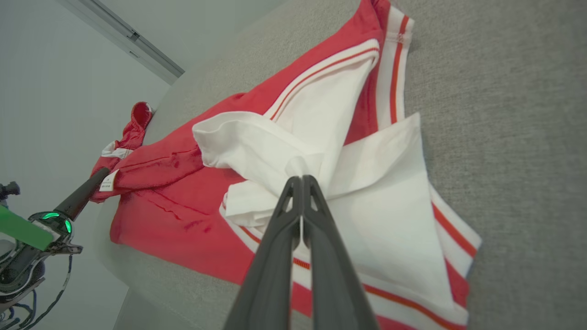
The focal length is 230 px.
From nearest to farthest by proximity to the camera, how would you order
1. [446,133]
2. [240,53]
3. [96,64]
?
[446,133]
[240,53]
[96,64]

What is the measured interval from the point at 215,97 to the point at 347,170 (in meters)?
0.260

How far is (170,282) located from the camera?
234mm

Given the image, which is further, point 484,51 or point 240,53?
point 240,53

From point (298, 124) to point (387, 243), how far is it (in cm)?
8.2

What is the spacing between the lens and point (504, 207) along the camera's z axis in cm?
9.4

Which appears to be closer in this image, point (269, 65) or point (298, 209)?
point (298, 209)

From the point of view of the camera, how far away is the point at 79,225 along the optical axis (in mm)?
722

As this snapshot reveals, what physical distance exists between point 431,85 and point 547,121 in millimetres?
55

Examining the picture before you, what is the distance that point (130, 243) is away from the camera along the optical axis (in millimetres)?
285

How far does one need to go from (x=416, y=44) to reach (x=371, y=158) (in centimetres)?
9.2

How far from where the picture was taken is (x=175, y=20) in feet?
2.796

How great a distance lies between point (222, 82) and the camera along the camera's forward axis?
0.336 metres

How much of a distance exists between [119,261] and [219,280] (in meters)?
0.257

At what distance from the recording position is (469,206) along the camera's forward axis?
3.98 inches

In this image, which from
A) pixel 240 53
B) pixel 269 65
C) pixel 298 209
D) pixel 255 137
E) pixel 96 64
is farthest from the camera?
pixel 96 64

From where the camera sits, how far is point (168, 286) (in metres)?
0.236

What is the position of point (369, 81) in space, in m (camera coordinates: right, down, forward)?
(0.051, -0.054, 0.150)

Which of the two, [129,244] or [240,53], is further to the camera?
[240,53]

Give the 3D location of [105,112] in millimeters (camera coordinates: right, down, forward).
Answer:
(-677, -185, 802)

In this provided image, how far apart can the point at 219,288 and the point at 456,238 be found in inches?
6.76

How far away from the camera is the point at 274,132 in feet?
0.468

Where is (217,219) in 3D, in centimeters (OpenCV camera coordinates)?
(-6.4, 4.7, 19.0)
